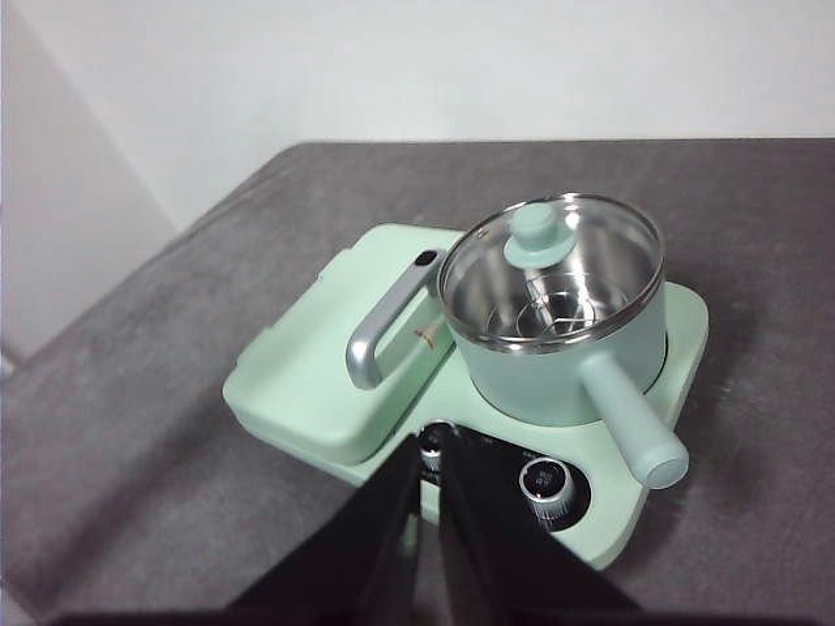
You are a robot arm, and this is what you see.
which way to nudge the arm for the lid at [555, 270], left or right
Pretty sure it's right.
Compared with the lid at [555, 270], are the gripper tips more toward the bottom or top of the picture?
The gripper tips are closer to the bottom edge than the lid at [555, 270].
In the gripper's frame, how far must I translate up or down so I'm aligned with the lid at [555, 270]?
It's 5.2 centimetres down in the gripper's frame.
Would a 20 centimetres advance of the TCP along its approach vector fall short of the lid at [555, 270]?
yes
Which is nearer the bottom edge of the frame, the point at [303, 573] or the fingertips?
The point at [303, 573] is closer to the bottom edge than the fingertips.
